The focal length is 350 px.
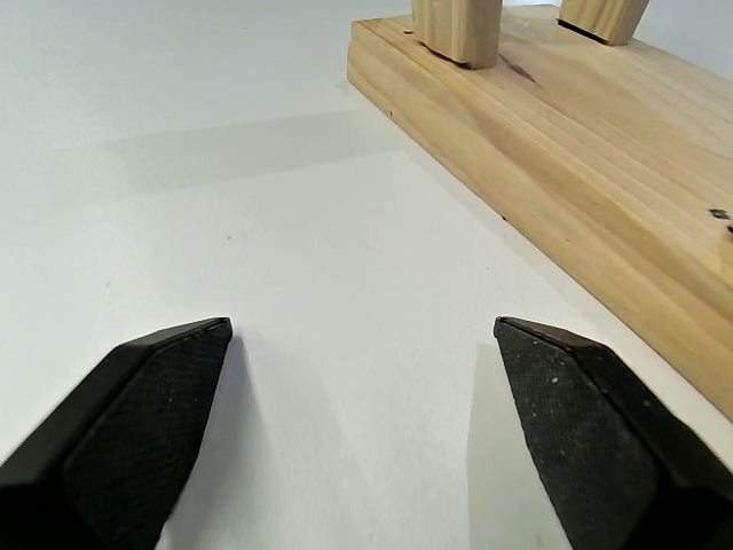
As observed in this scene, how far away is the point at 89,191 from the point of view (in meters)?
0.130

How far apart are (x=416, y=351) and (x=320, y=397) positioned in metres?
0.031

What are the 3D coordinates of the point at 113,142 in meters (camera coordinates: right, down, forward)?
(-0.107, -0.067, 0.147)

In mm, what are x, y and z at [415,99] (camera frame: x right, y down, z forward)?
(23, -94, 163)

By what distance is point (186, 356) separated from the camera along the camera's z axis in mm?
78

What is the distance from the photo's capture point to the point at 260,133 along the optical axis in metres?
0.160

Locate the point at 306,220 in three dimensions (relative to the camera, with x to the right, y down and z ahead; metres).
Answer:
(-0.023, -0.030, 0.131)

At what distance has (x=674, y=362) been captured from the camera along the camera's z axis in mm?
104

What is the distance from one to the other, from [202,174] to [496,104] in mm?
121

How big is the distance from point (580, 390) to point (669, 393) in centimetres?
6.2

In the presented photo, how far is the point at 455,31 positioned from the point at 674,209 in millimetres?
110

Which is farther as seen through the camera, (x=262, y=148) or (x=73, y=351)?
(x=262, y=148)

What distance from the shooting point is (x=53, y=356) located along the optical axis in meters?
0.093

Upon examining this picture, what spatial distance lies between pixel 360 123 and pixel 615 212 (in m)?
0.121

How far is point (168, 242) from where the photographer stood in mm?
119

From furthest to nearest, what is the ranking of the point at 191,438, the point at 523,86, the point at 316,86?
the point at 316,86, the point at 523,86, the point at 191,438

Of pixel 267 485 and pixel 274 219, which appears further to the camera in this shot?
pixel 274 219

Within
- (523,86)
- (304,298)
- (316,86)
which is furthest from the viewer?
(316,86)

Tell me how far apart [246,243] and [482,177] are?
9.9 cm

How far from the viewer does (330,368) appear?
9.9 centimetres

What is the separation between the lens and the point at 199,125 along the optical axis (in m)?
0.159

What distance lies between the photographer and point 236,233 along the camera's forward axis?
0.407ft

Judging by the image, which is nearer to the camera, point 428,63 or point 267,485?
point 267,485
